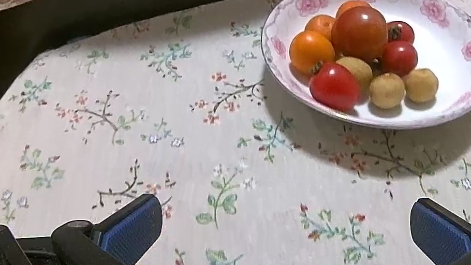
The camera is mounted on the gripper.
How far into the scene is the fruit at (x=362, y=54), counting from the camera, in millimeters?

271 millimeters.

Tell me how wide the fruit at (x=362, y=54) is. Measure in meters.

0.040 meters.

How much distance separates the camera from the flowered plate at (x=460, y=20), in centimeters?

30.2 centimeters.

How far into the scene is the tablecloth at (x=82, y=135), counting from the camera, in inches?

10.4 inches.

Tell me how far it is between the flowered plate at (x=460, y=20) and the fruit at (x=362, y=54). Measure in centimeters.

10.5 centimeters.

